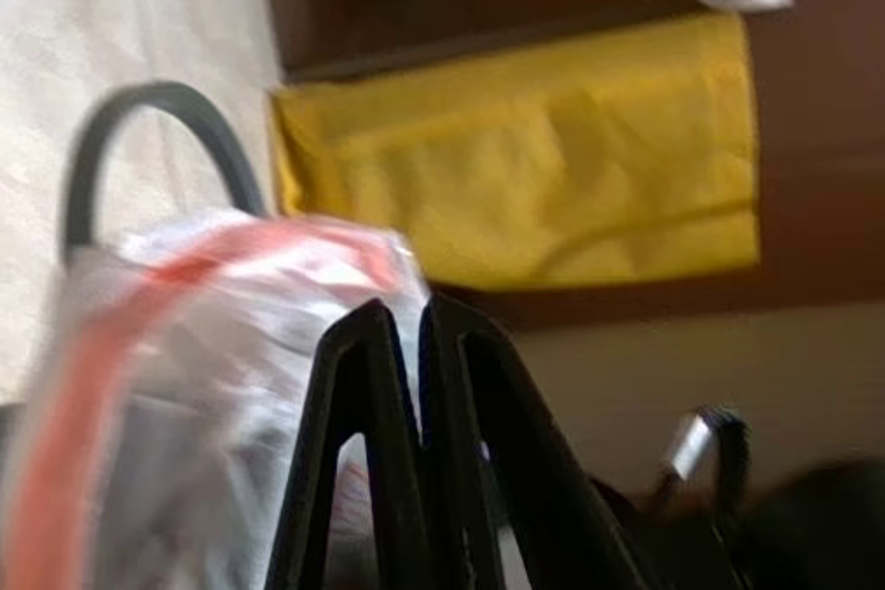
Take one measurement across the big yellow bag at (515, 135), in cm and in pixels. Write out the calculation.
Real size ≈ 18.7 cm
Opposite edges: (504, 52), (536, 286)
Size in the image = √((536 − 504)² + (286 − 52)²) = 236 px
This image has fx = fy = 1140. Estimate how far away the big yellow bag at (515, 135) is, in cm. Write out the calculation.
Depth = focal length × real size / size in the image = 1140 × 18.7 / 236 = 90.3 cm
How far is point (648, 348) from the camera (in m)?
0.93
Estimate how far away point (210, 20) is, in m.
0.80
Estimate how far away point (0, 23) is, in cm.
59.0
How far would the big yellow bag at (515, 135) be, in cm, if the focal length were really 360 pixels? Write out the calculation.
Depth = focal length × real size / size in the image = 360 × 18.7 / 236 = 28.5 cm
